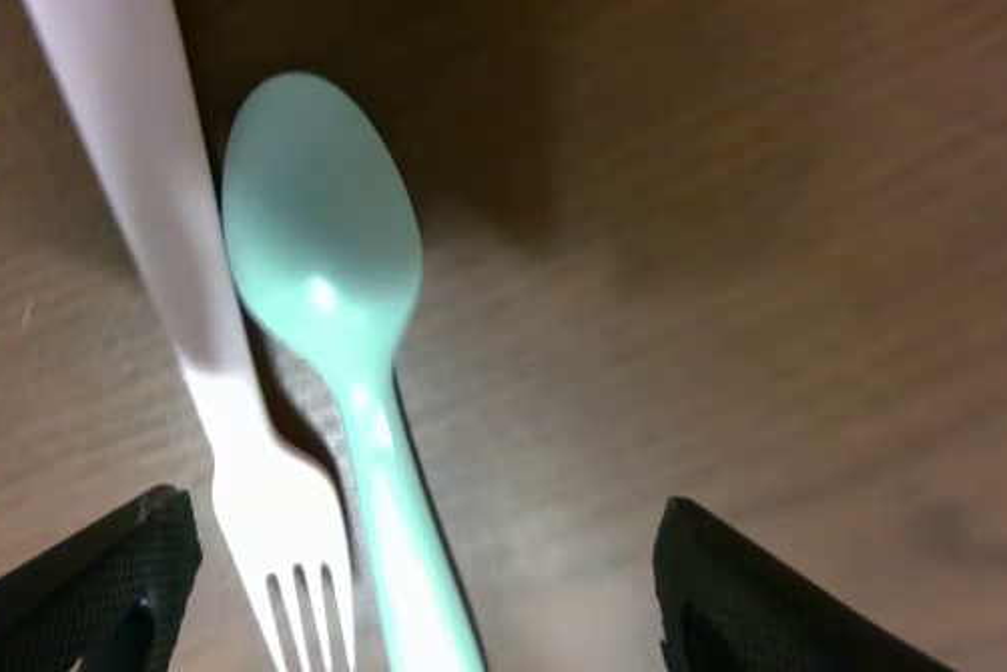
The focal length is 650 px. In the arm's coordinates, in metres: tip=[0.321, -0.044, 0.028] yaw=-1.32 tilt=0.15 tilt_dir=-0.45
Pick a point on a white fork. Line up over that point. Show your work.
White fork: at (215, 412)
Going straight down, the gripper lands at: (399, 424)
Offset right in the picture ~ -0.035 m
Offset up in the picture ~ 0.006 m
Picture right, in the arm's axes = (cos(yaw), sin(yaw)) = (cos(-1.32), sin(-1.32)) = (0.248, -0.969)
Picture up, in the arm's axes = (-sin(yaw), cos(yaw)) = (0.969, 0.248)
Move = offset right * picture right + offset up * picture up = -0.035 * (0.248, -0.969) + 0.006 * (0.969, 0.248) = (-0.003, 0.035) m
Target = tip + move = (0.321, -0.044) + (-0.003, 0.035) = (0.318, -0.009) m
Distance to move = sqrt((-0.003)**2 + 0.035**2) = 0.035 m
Lined up before the move (within 0.02 m)? 0.035 >= 0.02, so no
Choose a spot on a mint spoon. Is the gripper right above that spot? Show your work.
Mint spoon: at (323, 231)
Going straight down, the gripper lands at: (399, 424)
Offset right in the picture ~ -0.012 m
Offset up in the picture ~ 0.040 m
Picture right, in the arm's axes = (cos(yaw), sin(yaw)) = (cos(-1.32), sin(-1.32)) = (0.248, -0.969)
Picture up, in the arm's axes = (-sin(yaw), cos(yaw)) = (0.969, 0.248)
Move = offset right * picture right + offset up * picture up = -0.012 * (0.248, -0.969) + 0.040 * (0.969, 0.248) = (0.036, 0.022) m
Target = tip + move = (0.321, -0.044) + (0.036, 0.022) = (0.357, -0.022) m
Distance to move = sqrt(0.036**2 + 0.022**2) = 0.042 m
Lined up (within 0.02 m)? 0.042 >= 0.02, so no
